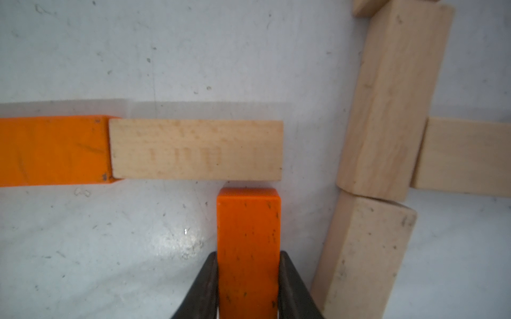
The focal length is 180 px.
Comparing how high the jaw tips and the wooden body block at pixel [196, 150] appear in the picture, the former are lower.
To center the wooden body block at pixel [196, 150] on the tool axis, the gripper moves 2.4 centimeters left and 5.6 centimeters up.
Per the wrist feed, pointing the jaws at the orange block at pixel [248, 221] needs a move up.
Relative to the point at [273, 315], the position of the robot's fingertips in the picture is higher.
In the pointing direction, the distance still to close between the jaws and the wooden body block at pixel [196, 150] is 0.9 centimeters.
